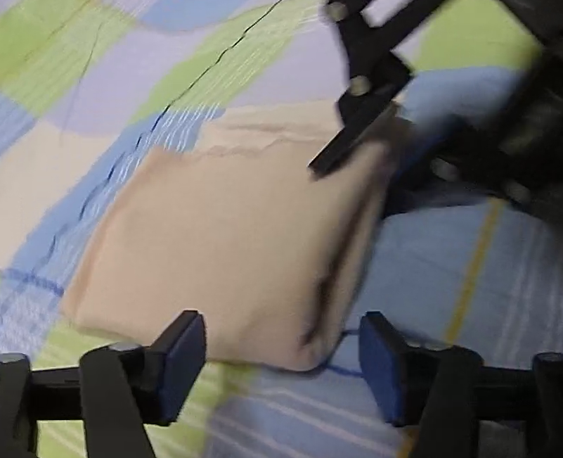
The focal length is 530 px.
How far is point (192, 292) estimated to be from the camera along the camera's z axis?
0.211 meters

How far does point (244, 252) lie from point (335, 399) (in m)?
0.077

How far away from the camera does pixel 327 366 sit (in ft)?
0.545

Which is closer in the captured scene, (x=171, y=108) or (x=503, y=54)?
(x=503, y=54)

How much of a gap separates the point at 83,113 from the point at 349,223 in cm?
41.8

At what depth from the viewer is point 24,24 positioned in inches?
21.56

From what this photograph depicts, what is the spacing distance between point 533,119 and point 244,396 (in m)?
0.143

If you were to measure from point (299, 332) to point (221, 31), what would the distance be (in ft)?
1.337

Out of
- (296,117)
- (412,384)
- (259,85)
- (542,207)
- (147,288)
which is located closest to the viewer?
(412,384)

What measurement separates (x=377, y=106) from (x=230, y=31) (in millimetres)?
331

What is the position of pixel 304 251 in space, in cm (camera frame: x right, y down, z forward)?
(0.9, 0.8, 19.5)

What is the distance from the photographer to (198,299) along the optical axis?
206mm

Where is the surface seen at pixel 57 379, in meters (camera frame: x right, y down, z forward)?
(-0.041, 0.028, 0.088)

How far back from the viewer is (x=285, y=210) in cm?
21.7

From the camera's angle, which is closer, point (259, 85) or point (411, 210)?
point (411, 210)

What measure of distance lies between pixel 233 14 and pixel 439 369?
0.512m

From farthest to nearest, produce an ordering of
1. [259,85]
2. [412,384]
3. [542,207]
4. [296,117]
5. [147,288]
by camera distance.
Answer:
[259,85] → [296,117] → [147,288] → [542,207] → [412,384]

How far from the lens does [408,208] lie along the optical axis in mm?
201

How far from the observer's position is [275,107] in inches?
12.31

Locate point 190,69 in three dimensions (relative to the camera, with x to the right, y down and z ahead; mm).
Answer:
(-85, -147, 463)

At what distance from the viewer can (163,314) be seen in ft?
0.690

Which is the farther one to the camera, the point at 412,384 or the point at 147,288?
the point at 147,288

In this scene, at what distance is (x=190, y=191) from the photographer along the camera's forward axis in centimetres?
26.0
